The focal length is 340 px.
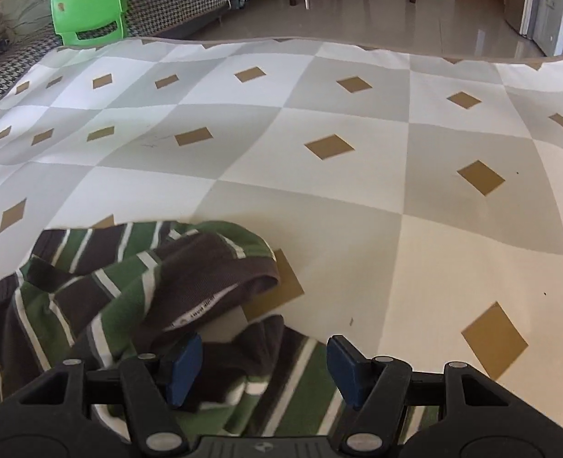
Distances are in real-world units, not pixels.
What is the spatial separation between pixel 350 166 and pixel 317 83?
0.23m

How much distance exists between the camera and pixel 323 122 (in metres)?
0.41

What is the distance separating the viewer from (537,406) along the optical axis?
15.2cm

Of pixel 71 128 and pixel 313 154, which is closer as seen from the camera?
pixel 313 154

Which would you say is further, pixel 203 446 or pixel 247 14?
pixel 247 14

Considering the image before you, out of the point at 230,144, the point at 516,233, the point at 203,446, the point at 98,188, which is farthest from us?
the point at 230,144

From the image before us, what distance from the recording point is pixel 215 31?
4.984ft

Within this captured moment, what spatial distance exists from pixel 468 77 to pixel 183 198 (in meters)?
0.51

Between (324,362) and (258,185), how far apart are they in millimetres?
172

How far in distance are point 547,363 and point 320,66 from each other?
522mm

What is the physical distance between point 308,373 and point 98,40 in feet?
3.32

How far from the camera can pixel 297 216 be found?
0.28 metres

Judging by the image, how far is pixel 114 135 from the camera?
1.451 feet

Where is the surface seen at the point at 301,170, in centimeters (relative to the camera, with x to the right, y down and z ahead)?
(2.0, -5.7, 32.7)

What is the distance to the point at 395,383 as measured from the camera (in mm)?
78

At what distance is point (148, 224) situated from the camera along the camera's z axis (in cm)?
27.7

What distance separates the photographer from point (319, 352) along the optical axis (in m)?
0.20

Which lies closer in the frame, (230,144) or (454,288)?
(454,288)

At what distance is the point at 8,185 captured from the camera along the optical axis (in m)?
0.37

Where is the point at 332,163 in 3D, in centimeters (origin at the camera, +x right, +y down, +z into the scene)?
(5.0, -6.5, 33.5)

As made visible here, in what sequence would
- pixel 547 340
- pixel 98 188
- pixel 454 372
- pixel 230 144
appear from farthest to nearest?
pixel 230 144
pixel 98 188
pixel 547 340
pixel 454 372

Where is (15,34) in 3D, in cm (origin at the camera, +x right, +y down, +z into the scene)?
(-104.6, -83.5, 89.3)

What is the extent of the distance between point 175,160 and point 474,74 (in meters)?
0.52
